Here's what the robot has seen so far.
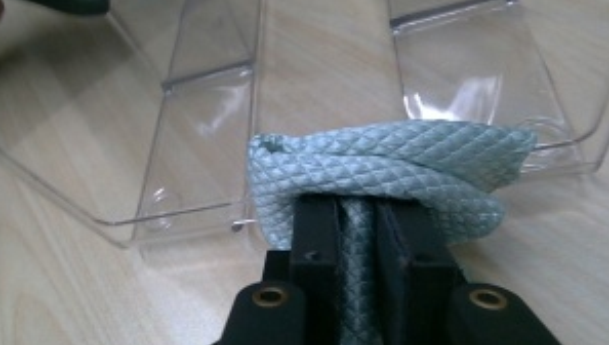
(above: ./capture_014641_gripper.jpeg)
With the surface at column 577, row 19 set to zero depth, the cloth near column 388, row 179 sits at -6.7 cm.
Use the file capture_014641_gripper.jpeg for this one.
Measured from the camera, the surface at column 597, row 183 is 12.1 cm away.
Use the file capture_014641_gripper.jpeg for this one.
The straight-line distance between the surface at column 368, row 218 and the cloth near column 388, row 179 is 1.0 cm.
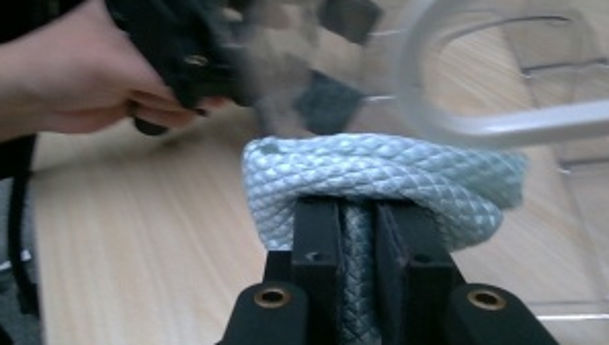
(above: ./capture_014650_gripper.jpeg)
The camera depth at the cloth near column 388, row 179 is 9.2 cm.
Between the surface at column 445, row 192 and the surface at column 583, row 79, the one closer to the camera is the surface at column 445, row 192.
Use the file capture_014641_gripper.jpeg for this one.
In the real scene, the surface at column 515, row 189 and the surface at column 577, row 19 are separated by 7.6 cm, point to point.
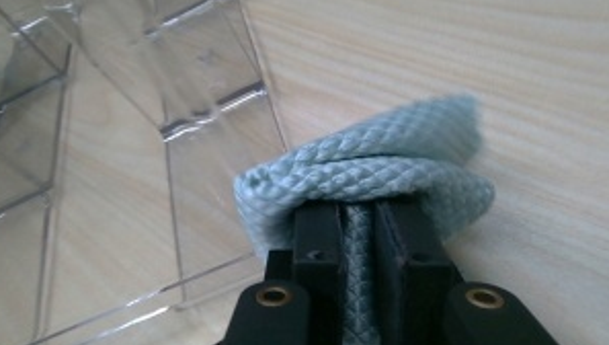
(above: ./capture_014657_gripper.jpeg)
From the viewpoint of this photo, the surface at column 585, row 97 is 14.0 cm away.
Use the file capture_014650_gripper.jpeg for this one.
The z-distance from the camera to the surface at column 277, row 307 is 6.5 cm.
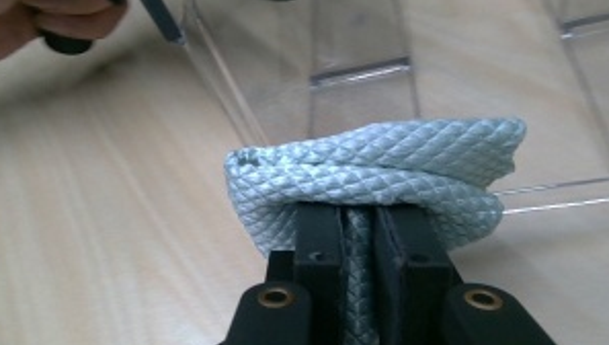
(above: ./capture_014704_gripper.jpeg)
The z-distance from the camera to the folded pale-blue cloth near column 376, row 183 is 8.9 cm.
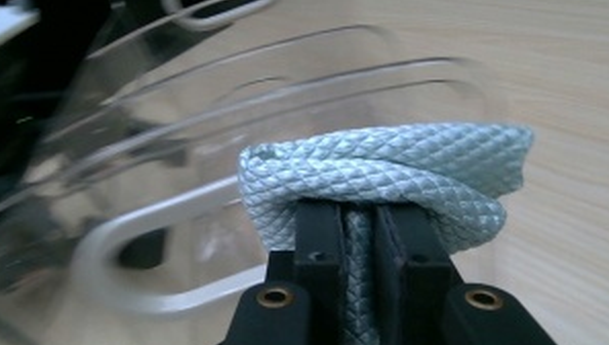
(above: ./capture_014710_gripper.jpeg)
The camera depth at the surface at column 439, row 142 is 9.3 cm.
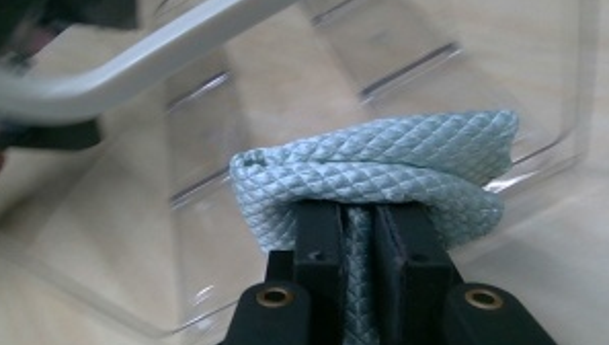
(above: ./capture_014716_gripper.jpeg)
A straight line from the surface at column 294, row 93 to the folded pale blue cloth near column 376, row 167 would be 14.5 cm long.
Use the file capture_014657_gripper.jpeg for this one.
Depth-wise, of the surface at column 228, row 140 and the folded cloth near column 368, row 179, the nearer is the folded cloth near column 368, row 179.
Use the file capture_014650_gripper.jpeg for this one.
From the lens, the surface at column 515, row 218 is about 19.8 cm away.
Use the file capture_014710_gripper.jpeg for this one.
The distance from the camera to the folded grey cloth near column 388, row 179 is 8.9 cm.
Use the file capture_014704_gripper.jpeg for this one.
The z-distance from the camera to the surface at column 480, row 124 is 9.1 cm.
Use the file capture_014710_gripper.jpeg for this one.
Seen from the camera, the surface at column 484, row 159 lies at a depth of 9.5 cm.
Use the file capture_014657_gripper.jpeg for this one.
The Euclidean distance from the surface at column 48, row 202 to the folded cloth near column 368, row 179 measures 15.9 cm.
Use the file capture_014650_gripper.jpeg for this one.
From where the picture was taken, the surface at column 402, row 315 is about 7.2 cm away.
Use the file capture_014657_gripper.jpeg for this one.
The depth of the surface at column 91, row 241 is 17.0 cm.
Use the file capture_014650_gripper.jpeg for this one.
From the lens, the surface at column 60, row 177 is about 30.2 cm away.
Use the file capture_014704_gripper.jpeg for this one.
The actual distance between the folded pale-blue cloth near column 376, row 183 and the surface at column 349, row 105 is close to 9.7 cm.
